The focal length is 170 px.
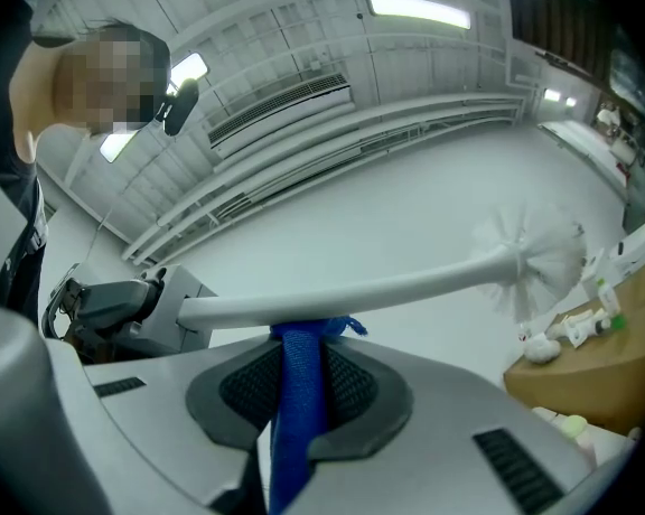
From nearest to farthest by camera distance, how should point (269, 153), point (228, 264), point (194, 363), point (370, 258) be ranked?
point (194, 363) → point (370, 258) → point (269, 153) → point (228, 264)

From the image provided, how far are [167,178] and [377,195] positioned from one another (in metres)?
2.171

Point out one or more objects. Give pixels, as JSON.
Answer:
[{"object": "blue cloth", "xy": [292, 440]}]

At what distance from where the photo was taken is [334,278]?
3.574ft

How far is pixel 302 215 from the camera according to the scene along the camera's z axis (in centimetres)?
147.3

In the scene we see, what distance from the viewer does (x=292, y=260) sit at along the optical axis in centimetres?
124.9

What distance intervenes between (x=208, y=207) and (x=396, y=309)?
179.2 centimetres

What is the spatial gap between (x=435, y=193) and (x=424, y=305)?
0.924 meters

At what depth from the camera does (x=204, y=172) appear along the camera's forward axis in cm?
142.9

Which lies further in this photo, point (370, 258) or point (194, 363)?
point (370, 258)

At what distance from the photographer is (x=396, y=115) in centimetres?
135.6

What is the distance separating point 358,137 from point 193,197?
1640 millimetres

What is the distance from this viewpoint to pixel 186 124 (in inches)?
39.12

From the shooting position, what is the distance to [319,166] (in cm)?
155.5

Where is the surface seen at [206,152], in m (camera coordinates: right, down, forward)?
(-1.140, -1.053, 1.283)

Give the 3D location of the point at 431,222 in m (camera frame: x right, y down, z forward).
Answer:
(0.783, -0.244, 1.095)

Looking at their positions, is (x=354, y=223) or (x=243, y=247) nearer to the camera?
(x=354, y=223)

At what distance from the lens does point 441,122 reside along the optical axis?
143.9cm
